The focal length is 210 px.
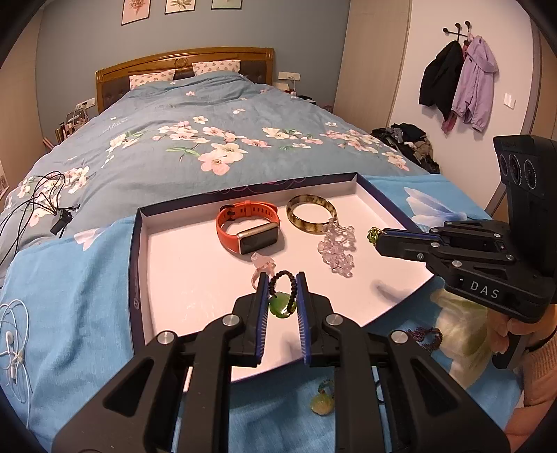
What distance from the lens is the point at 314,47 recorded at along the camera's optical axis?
1.733 metres

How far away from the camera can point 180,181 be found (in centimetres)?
38.6

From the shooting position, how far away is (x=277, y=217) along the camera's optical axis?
22.1 cm

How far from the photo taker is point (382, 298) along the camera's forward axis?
0.598 ft

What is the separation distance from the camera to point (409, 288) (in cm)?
19.1

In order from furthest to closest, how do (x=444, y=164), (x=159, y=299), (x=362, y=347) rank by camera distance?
(x=444, y=164)
(x=159, y=299)
(x=362, y=347)

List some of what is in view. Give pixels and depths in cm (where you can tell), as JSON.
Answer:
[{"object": "brown bangle", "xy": [311, 212]}, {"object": "pink ring", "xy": [265, 268]}, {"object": "green stone", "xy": [282, 307], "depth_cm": 11.9}, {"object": "shallow white tray", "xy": [181, 264], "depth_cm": 18.7}, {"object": "clear bead bracelet", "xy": [337, 247]}, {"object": "orange smartwatch", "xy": [249, 231], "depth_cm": 19.4}]

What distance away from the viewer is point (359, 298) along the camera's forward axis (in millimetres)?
182

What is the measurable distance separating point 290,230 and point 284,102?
1.189 m

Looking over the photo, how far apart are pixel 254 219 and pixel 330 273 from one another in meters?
0.104

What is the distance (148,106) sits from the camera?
0.849 m

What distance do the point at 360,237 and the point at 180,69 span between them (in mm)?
2072

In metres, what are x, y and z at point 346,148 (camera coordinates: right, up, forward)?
(0.230, 0.266, 0.697)

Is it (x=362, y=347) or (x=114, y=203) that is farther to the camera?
(x=114, y=203)

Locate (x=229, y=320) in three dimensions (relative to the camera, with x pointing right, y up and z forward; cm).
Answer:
(-2.0, -3.8, 7.8)

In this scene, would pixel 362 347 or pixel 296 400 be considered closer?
pixel 362 347

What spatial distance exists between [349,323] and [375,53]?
2.398 metres

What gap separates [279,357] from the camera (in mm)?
137
